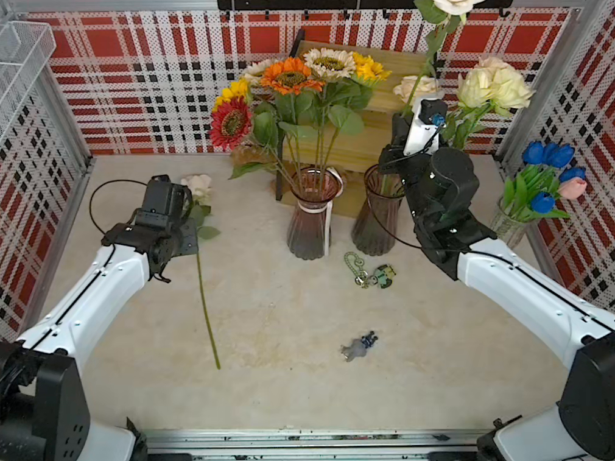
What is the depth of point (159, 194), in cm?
67.2
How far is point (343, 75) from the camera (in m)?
0.737
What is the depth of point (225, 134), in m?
0.724
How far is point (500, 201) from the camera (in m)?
0.897
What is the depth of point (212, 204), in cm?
114.6
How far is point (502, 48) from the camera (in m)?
1.033
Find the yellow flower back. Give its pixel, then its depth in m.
(240, 86), 0.754 m
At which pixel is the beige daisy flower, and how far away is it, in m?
(335, 67), 0.750 m
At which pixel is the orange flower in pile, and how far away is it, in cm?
(288, 78), 75.2 cm
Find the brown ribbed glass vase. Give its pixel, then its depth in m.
(372, 234), 0.985 m
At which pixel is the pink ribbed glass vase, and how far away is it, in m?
(315, 189), 0.942 m
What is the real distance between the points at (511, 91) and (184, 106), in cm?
77.5
